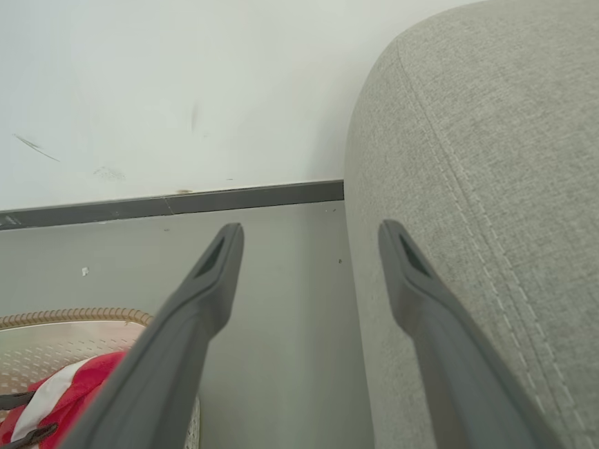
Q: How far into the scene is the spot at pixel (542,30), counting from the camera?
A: 20.4 centimetres
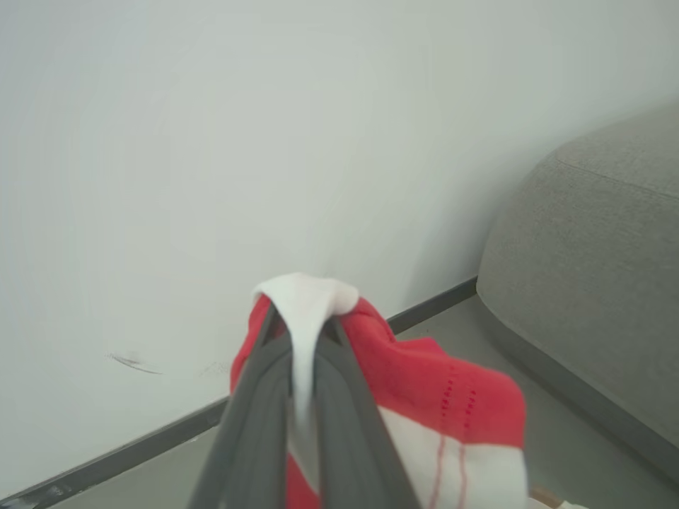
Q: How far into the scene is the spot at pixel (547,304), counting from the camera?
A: 42.6 centimetres
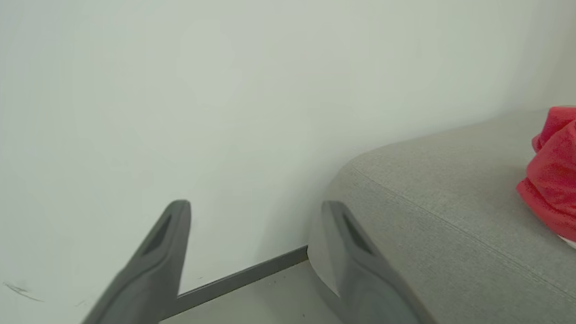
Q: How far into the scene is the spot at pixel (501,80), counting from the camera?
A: 94.2 centimetres
